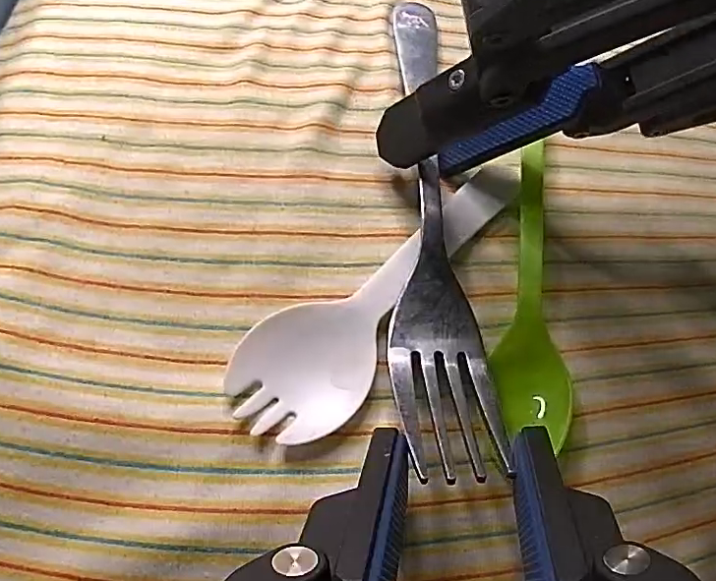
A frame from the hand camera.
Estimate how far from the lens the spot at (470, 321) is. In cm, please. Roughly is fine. 15
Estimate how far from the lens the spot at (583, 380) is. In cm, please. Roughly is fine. 15
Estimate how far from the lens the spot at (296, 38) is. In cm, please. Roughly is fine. 20
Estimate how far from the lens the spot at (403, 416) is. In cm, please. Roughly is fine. 13
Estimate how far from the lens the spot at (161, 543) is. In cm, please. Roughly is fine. 12
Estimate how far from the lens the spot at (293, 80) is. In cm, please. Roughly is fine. 19
